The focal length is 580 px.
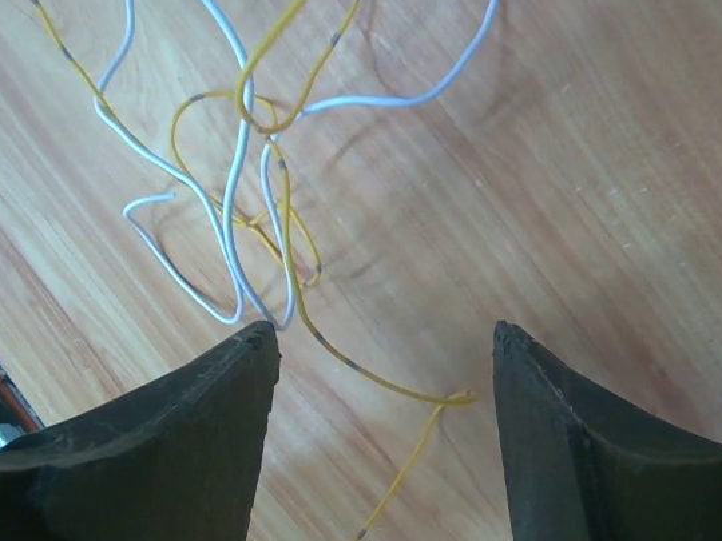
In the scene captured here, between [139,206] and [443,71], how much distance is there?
0.125m

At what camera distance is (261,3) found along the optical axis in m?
0.167

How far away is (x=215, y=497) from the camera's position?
0.329ft

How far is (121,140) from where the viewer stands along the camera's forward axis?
21.0 cm

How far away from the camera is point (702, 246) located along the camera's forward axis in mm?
129

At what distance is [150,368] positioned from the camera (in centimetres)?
24.0

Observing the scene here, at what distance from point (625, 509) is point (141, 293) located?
208 millimetres

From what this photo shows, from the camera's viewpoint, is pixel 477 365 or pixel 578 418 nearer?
pixel 578 418

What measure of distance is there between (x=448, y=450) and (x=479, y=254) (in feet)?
0.219

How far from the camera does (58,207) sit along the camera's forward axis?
23.8 centimetres

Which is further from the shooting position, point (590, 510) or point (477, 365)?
point (477, 365)

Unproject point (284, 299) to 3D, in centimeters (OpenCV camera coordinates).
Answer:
(-2.5, 1.0, 19.6)

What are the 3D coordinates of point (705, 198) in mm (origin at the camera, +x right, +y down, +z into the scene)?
(79, -17, 126)

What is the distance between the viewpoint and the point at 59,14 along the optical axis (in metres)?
0.206

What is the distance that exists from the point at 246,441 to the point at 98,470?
0.057 meters

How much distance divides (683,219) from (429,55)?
0.246 feet

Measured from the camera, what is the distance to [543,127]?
139 mm

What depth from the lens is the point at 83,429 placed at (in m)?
0.085

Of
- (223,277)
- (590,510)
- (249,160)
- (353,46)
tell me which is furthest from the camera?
(223,277)

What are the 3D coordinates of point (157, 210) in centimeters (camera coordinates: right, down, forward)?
(-7.3, -2.2, 21.2)

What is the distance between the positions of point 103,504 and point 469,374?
0.122m

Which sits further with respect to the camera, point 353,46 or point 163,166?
point 163,166

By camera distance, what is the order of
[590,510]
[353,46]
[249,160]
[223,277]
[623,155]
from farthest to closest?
[223,277]
[249,160]
[353,46]
[623,155]
[590,510]
